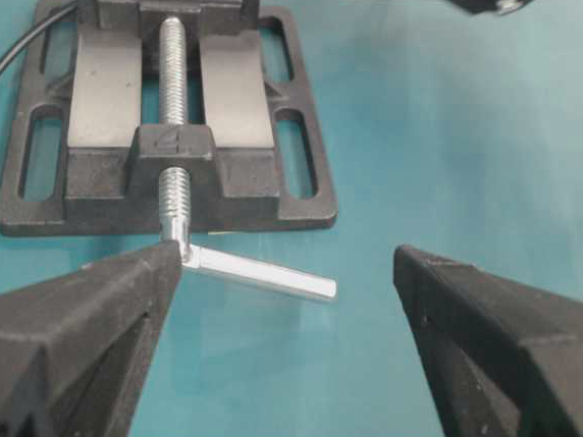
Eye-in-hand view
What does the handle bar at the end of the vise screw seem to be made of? Shiny metal
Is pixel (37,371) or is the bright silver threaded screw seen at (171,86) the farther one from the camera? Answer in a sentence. As for pixel (37,371) and the bright silver threaded screw seen at (171,86), the farther away is the bright silver threaded screw seen at (171,86).
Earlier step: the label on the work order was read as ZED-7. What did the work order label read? The work order label read ZED-7.
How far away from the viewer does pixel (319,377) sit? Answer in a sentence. Seen from the camera, pixel (319,377) lies at a depth of 0.279 m.
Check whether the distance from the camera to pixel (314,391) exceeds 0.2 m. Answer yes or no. yes
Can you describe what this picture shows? A dark metal vise with a silver threaded screw and handle sits on a blue-green surface, with two dark gripper fingers in the lower corners.
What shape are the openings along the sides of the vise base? They are long slots with rounded ends.
